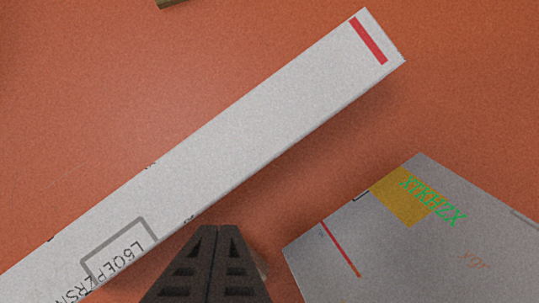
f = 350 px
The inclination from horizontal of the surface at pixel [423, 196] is 60 deg.
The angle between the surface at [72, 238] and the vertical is 90 deg.
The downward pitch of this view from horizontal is 88 deg.
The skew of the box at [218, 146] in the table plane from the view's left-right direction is 36 deg.
